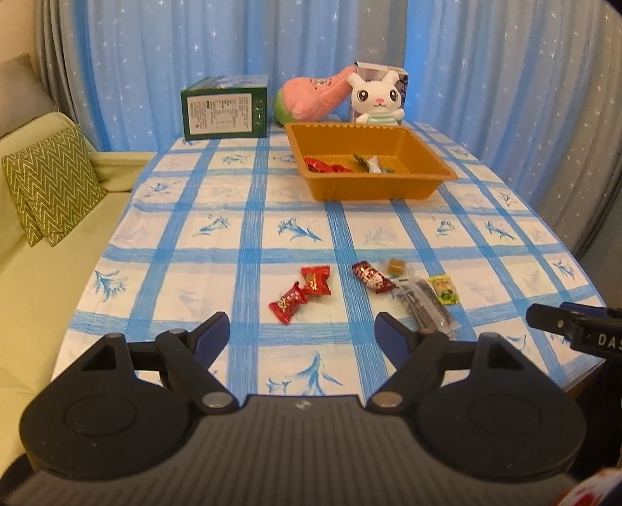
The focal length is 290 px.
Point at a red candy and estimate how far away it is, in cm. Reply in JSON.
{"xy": [288, 304], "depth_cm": 28.4}
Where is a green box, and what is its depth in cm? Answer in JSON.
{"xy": [221, 106], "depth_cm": 58.8}
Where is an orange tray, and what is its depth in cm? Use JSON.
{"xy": [331, 143], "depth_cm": 55.9}
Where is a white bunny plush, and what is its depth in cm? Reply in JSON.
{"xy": [376, 101], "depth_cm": 59.5}
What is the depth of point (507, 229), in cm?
43.1
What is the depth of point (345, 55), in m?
0.79
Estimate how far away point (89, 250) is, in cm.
79.5
